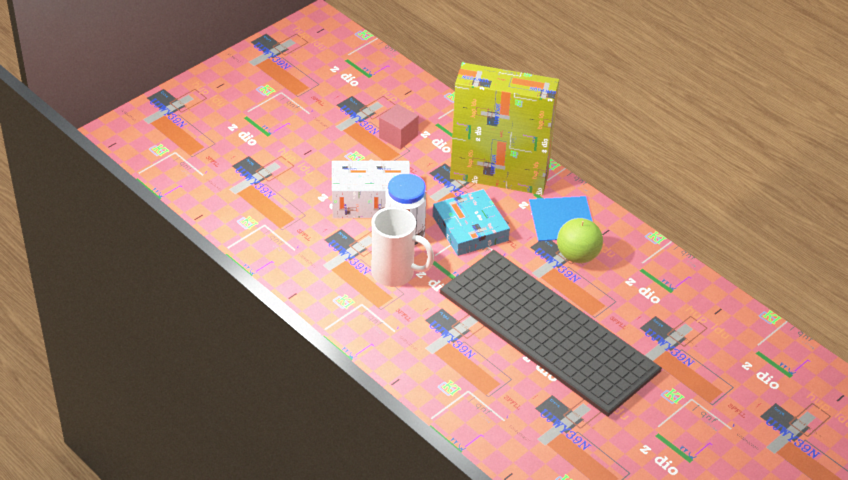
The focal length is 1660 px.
distance camera the keyboard at (551, 332)
(A) 5.7 m
(B) 2.6 m
(B)
distance camera the block at (398, 126)
(A) 1.8 m
(B) 2.9 m
(B)
distance camera the box at (362, 186)
(A) 2.8 m
(B) 4.2 m
(C) 1.8 m
(D) 6.3 m
(A)
distance camera the spot at (612, 42)
(A) 4.5 m
(B) 0.6 m
(C) 2.2 m
(D) 1.1 m
(A)
